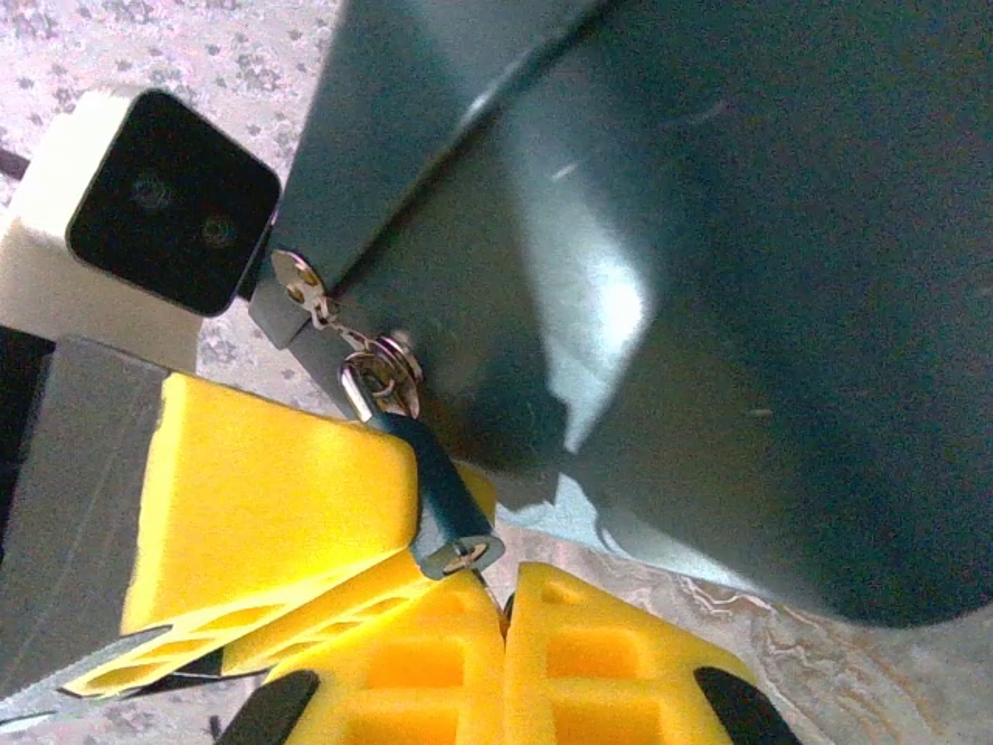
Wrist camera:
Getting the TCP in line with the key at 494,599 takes two millimetres left and ten millimetres up.
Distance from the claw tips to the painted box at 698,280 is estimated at sixty-three millimetres.
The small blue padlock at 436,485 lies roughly twenty-two millimetres from the fingertips.
